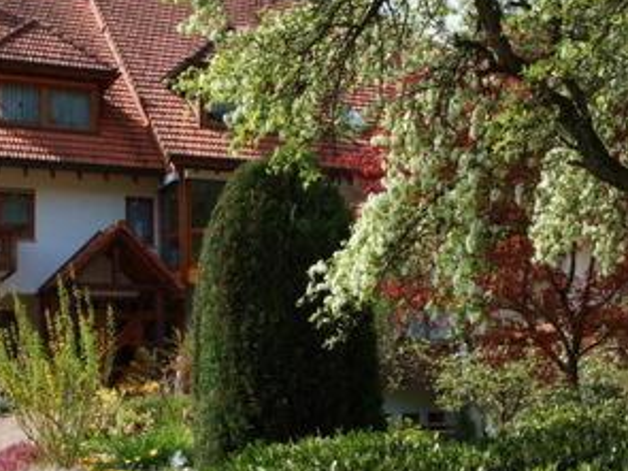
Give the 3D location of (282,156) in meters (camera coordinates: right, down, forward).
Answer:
(-0.19, -0.49, 7.54)

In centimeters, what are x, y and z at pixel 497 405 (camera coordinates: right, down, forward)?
(187, 174, 1209)

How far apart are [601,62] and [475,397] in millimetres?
6679

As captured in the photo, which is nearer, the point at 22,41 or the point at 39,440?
the point at 39,440

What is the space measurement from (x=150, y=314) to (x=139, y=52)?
6.25m

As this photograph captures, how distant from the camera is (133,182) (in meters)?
26.2

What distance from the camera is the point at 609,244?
7.99 meters

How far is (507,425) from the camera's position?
38.5ft

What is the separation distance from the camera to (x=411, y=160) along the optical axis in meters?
7.49

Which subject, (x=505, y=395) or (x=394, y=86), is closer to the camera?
(x=394, y=86)

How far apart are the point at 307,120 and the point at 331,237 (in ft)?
7.35

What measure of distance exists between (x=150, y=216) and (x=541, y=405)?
1697 cm

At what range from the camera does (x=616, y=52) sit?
19.3 feet

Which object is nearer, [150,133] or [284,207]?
[284,207]

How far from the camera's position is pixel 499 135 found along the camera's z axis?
277 inches

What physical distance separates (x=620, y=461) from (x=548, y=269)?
5338mm

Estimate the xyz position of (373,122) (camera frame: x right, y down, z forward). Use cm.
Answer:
(42, -78, 836)

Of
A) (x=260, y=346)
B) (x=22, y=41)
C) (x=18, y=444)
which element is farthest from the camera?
(x=22, y=41)

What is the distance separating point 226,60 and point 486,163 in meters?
1.67

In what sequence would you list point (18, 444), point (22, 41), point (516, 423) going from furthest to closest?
1. point (22, 41)
2. point (18, 444)
3. point (516, 423)

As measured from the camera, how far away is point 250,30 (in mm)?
7640

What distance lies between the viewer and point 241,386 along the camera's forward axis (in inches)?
362

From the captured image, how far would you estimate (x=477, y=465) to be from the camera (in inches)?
257
